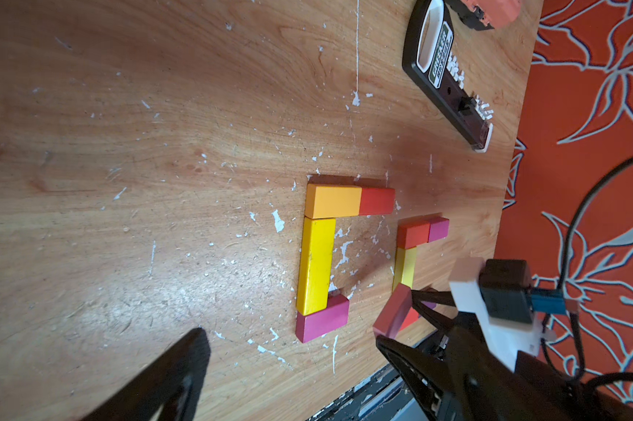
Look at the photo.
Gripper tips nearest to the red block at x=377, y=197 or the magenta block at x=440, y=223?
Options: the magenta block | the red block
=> the red block
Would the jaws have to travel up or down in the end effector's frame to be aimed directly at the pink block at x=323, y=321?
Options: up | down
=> down
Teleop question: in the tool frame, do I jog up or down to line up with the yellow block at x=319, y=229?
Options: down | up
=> down
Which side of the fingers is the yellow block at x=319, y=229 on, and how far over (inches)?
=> Left: 0.3 in.
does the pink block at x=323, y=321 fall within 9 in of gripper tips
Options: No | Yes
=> Yes
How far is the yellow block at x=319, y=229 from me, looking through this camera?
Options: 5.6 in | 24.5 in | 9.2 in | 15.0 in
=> 9.2 in
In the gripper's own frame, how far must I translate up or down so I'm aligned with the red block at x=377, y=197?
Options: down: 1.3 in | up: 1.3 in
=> down: 1.3 in
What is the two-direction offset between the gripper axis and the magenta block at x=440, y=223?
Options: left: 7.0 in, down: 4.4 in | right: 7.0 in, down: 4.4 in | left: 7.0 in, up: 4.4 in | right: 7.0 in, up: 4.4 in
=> right: 7.0 in, down: 4.4 in
